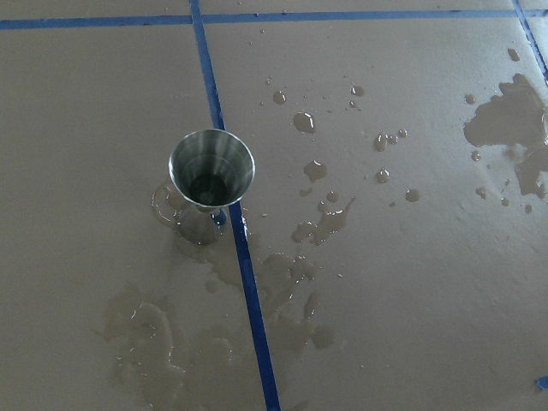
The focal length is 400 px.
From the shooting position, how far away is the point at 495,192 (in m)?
0.407

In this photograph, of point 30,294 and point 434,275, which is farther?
point 434,275

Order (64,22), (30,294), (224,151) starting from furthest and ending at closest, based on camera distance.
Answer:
(64,22)
(30,294)
(224,151)

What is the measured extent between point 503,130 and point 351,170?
0.628 ft

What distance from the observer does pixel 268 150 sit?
364mm

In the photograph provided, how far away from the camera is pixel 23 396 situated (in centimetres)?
27.2

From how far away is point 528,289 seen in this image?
383 mm

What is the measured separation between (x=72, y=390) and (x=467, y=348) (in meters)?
0.322

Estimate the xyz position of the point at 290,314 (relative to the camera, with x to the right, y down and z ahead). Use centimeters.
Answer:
(1.3, 8.8, 32.7)

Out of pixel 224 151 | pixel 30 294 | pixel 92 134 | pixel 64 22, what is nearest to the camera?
pixel 224 151

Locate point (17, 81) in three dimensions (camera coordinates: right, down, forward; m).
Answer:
(-0.214, -0.105, 0.331)

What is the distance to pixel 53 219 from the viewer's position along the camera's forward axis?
30.7cm

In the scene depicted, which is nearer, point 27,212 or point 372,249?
point 27,212

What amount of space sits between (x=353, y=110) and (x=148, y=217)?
0.221m

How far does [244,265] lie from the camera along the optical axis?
1.081 feet

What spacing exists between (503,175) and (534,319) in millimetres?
146

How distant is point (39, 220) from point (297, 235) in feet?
0.673

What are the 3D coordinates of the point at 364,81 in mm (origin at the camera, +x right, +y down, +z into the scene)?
(92, -129, 409)

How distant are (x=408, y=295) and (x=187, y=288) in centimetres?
19.3

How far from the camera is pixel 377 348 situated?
13.19 inches

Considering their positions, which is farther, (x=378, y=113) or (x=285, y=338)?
(x=378, y=113)

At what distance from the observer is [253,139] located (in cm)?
36.3

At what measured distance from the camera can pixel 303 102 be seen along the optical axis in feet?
1.267
